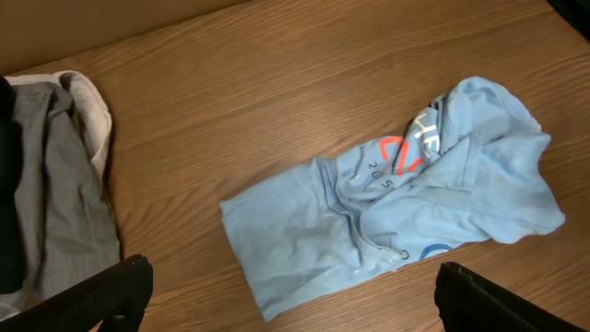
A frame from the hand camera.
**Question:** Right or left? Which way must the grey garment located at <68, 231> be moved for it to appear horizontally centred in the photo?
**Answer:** Right.

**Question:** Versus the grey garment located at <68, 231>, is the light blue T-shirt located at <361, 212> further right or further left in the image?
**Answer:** Right.

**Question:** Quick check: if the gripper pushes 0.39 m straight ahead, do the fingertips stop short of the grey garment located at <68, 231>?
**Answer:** No.

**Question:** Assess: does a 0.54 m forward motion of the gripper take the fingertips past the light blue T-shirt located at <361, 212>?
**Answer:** Yes.

